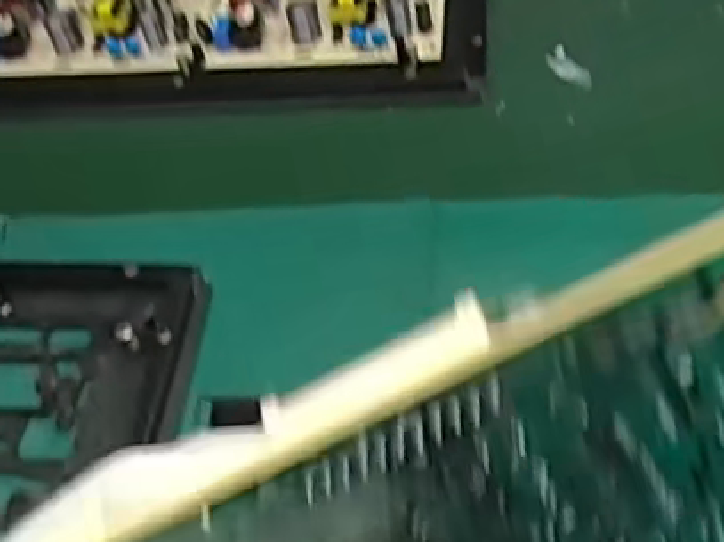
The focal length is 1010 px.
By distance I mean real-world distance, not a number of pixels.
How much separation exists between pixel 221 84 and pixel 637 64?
0.237 m

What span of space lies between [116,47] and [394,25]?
0.162 metres

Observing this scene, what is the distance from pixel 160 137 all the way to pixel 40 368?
15.8 centimetres

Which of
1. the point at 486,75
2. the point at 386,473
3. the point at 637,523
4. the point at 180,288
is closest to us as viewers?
the point at 386,473

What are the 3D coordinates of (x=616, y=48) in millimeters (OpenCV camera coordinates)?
(145, -127, 568)

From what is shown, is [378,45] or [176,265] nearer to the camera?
[176,265]

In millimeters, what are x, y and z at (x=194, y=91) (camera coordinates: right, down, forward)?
(-93, -100, 563)

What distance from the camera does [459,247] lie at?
471 mm

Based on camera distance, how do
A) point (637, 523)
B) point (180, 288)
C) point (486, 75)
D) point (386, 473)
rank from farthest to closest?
1. point (486, 75)
2. point (180, 288)
3. point (637, 523)
4. point (386, 473)

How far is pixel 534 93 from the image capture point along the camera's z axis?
22.49 inches

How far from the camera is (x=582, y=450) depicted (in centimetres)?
13.3

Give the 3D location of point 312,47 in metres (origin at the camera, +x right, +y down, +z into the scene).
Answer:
(-0.028, -0.126, 0.565)

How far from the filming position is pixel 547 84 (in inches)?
22.42

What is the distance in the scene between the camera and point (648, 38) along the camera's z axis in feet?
1.857

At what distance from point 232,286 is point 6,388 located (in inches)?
4.18

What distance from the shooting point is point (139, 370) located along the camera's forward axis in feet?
1.414

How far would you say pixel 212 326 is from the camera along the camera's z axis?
1.476 ft

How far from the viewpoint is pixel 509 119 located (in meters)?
0.571

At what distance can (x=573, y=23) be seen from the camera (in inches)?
22.63

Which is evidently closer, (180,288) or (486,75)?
(180,288)

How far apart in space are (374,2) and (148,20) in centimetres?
13.0

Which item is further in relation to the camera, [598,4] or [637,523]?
[598,4]
